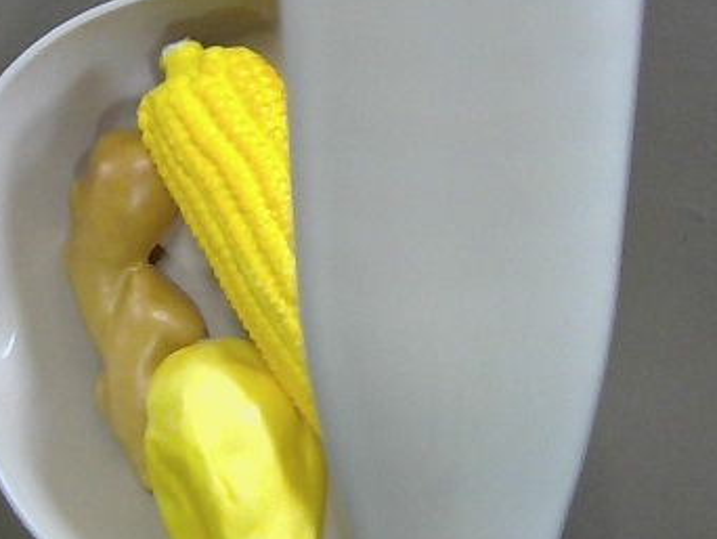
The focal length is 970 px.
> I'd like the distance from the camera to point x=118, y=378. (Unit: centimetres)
about 32.6 centimetres
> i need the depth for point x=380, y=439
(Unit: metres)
about 0.097 metres
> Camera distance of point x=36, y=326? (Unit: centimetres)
about 34.3 centimetres
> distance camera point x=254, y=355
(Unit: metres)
about 0.312 metres
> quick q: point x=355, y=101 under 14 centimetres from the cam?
yes
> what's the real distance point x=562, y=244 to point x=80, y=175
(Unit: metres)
about 0.274 metres
